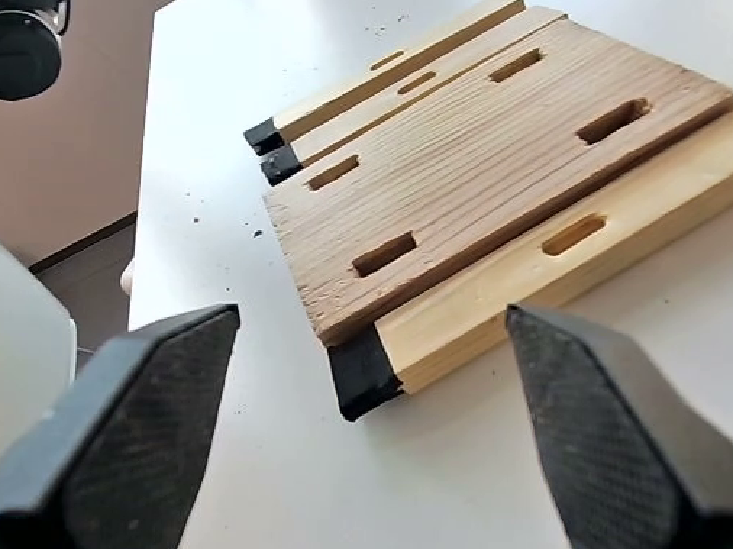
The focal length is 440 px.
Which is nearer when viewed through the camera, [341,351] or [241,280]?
[341,351]

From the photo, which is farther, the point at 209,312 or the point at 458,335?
the point at 458,335

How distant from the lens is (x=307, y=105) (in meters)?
0.34

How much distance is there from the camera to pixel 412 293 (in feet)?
0.66

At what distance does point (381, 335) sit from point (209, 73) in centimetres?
44.1

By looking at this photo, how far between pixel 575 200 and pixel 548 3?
0.24 metres

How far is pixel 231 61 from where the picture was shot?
19.88 inches

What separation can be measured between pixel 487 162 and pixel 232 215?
194mm

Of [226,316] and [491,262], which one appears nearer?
[226,316]

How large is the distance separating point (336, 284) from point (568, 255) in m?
0.11

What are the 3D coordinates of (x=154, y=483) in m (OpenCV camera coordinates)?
(-0.032, 0.031, 0.067)

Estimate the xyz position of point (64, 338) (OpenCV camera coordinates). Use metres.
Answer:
(-0.163, 0.035, 0.247)

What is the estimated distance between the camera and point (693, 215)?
0.18 metres

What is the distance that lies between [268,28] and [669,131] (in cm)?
47.3

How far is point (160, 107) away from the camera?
1.625 feet

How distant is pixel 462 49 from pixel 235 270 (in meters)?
0.22

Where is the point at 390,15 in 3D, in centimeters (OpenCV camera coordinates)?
(2.4, -24.9, 43.2)

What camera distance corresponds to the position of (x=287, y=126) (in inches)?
13.03

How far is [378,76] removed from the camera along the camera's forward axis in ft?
1.06

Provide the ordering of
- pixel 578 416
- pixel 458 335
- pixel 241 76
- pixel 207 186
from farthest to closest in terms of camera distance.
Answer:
pixel 241 76 > pixel 207 186 > pixel 458 335 > pixel 578 416

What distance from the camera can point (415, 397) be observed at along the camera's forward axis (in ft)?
0.62

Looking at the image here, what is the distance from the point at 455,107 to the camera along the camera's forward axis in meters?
0.27

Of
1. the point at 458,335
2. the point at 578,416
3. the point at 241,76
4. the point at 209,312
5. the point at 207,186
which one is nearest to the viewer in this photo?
the point at 578,416
